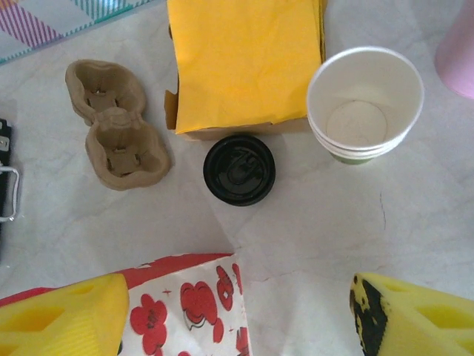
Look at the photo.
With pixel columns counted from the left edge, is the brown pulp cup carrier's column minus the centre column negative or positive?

negative

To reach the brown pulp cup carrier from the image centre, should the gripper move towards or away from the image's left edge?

towards

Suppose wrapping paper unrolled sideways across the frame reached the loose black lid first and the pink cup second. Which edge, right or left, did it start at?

left

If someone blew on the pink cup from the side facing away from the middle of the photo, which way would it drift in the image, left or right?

left

